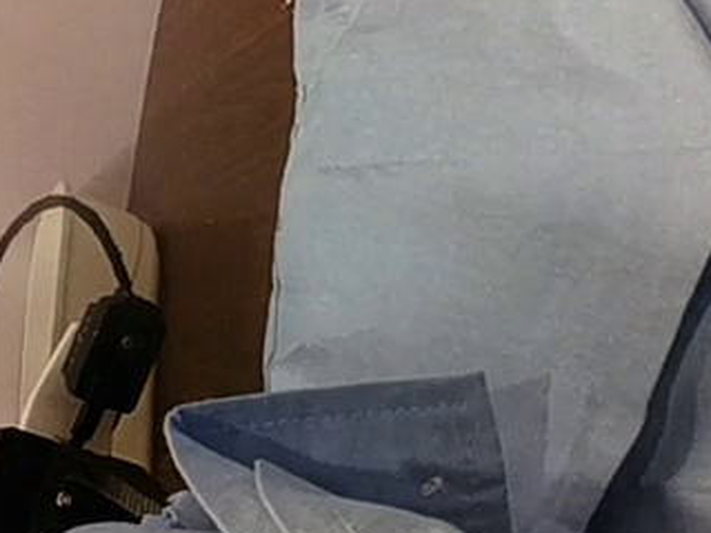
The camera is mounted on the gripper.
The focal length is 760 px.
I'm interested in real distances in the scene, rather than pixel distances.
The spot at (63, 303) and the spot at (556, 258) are 15 in apart.
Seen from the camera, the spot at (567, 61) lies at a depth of 7 in.
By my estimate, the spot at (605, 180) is 6 in from the camera.
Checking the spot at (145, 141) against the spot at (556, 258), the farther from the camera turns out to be the spot at (145, 141).
